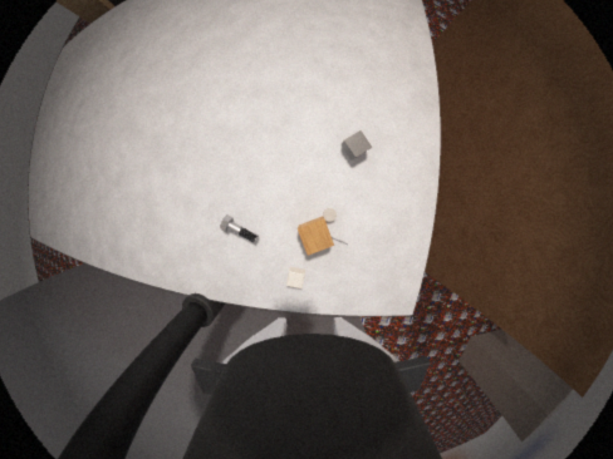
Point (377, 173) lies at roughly 41.2 cm from the camera.
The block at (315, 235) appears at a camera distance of 38.0 cm.
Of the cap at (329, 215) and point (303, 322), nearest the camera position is the cap at (329, 215).
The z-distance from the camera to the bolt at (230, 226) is 40.7 cm.
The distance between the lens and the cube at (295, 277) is 41.5 cm.
